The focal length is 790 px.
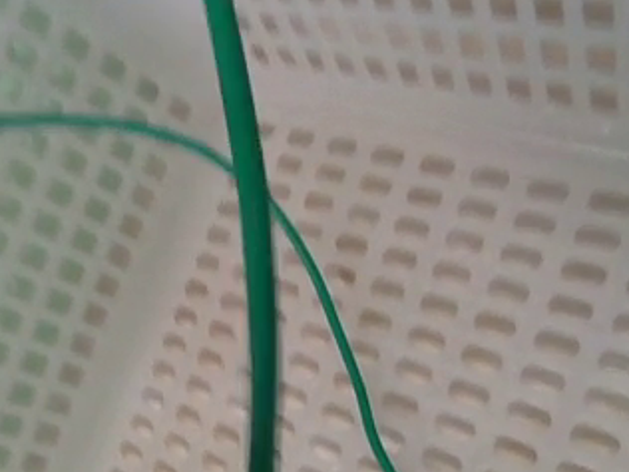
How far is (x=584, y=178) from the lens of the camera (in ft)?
0.686

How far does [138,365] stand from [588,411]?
13.6cm

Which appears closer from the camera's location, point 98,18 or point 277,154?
point 98,18

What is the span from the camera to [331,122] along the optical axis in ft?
0.812

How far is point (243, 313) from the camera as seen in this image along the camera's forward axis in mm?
241

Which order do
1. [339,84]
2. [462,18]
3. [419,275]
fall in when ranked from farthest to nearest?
[339,84] > [419,275] > [462,18]

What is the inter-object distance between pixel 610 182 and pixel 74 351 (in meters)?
0.162

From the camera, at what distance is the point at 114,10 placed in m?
0.227

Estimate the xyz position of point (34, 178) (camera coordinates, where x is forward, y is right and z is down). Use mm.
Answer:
(223, -82, -17)

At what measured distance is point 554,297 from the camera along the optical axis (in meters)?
0.203

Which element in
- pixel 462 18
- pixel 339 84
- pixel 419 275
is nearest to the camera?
pixel 462 18

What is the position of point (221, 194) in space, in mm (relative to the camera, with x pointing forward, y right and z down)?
(259, -31, -14)

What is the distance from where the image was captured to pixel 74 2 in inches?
8.70

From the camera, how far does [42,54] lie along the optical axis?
218 millimetres

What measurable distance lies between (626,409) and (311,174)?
0.111 metres

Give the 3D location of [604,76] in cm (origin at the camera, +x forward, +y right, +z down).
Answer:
(19.3, 6.6, -3.6)

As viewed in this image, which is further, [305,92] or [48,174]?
[305,92]

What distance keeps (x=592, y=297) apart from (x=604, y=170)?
33 mm

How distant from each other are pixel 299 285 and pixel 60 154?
81mm

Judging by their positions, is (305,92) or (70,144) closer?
(70,144)

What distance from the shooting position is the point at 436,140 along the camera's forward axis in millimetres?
231

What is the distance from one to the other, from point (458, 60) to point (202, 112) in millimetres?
88

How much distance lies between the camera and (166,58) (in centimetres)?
24.2
